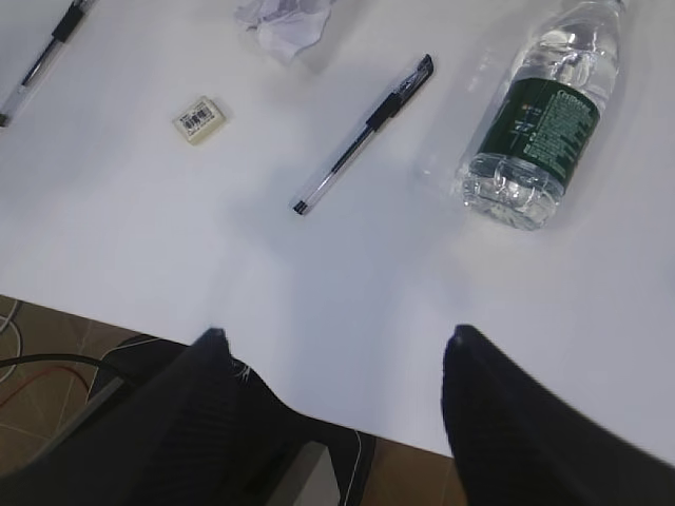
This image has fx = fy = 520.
> Which sideways direction, right or left, would not bring the gripper nearer to the eraser as the camera sees it?
Right.
> To make the eraser bump the bottle seen at (538, 120) by a sideways shove, should the shove go leftward or rightward, as the camera sees it?
Rightward.
> Pushing the bottle seen at (538, 120) rightward: does that bring it nearer the image centre?
No.
